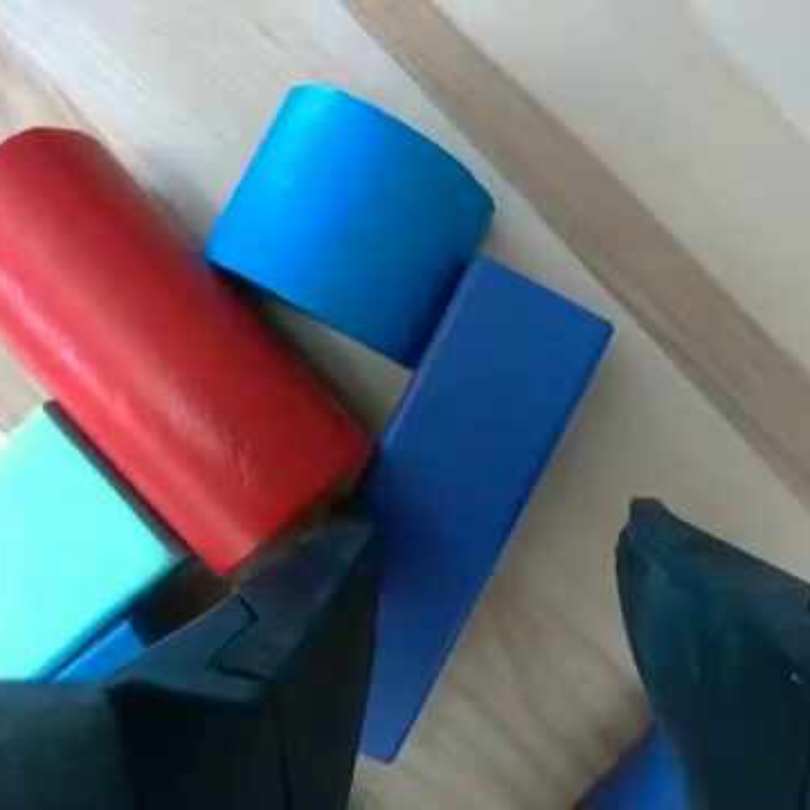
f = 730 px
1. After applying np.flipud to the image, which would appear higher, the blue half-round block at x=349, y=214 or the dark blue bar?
The dark blue bar.
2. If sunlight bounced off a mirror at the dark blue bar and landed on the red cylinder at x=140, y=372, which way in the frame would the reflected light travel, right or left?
Left.
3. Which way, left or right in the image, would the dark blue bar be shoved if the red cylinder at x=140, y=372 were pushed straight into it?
Right.
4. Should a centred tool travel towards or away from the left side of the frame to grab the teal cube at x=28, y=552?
Towards.
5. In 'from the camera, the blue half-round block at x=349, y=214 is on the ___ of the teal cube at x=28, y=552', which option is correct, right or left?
Right.
